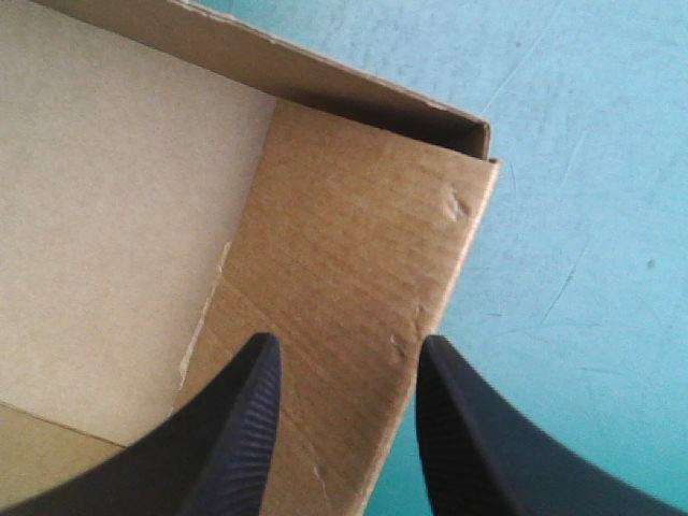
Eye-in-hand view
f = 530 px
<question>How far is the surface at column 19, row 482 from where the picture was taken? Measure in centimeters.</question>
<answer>21.0</answer>
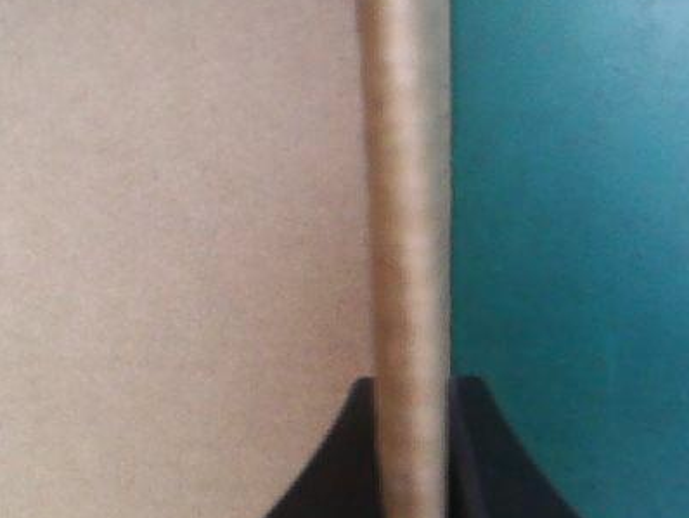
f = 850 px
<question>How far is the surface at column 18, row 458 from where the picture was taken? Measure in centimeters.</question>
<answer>18.7</answer>
